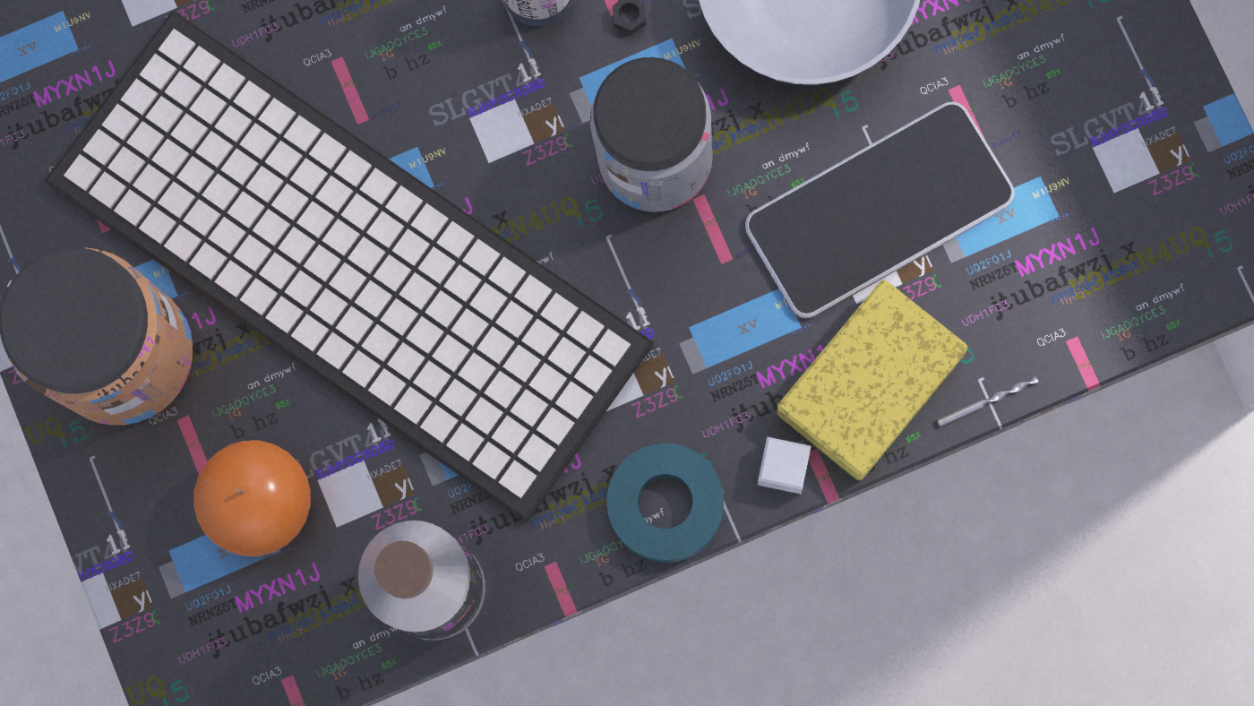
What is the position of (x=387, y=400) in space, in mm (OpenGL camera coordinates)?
(-141, -28, -1496)

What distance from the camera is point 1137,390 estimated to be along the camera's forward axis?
86.49 inches

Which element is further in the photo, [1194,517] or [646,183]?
[1194,517]

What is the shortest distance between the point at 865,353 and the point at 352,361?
11.88 inches

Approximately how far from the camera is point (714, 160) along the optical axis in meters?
1.53

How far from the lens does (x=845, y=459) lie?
1.46 metres

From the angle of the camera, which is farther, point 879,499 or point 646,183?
point 879,499

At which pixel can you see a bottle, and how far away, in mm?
[421,581], 1350 mm

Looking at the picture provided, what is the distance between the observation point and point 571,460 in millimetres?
1499

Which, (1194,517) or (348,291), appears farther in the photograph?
(1194,517)

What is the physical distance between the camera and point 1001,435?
7.203ft

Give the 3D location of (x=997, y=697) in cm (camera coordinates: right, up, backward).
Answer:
(31.5, -29.2, -215.9)

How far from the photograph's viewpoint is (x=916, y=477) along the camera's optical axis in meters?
2.19

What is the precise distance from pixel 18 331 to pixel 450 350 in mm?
251

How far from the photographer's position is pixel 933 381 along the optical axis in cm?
146.8

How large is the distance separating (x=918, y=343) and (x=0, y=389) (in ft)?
3.46

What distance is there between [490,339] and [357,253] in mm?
95

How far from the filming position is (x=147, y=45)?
60.74 inches
